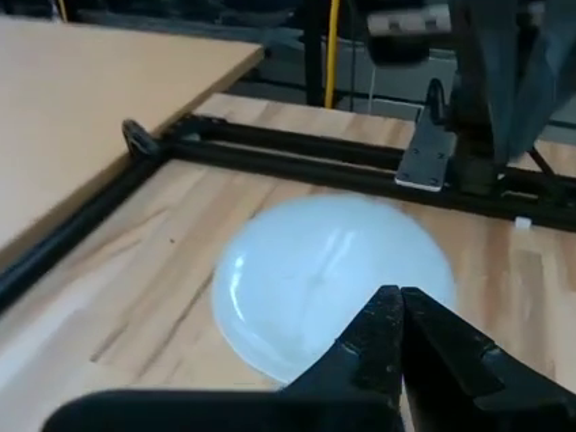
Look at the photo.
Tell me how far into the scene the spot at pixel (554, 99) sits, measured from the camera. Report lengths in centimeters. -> Roughly 16.5 centimeters.
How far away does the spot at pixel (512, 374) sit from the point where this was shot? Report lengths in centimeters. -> Roughly 5.8 centimeters from the viewpoint.
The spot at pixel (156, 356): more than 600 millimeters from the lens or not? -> no
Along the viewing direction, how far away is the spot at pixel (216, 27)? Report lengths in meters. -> 2.863 meters, roughly.
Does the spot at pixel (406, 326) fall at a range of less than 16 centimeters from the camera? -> yes
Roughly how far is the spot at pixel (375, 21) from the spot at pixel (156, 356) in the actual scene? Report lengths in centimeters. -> ~27.9 centimeters
